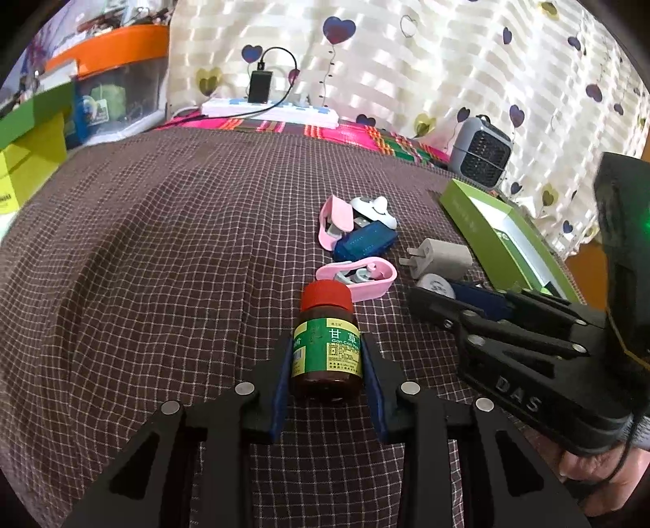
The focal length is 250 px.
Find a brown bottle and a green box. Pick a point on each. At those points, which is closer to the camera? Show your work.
Brown bottle: pixel (326, 373), depth ≈ 8.8 cm
Green box: pixel (531, 261), depth ≈ 26.1 cm
Depths: 8.8 < 26.1
Closer: brown bottle
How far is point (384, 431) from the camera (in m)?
0.063
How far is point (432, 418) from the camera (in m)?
0.060
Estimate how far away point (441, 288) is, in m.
0.151
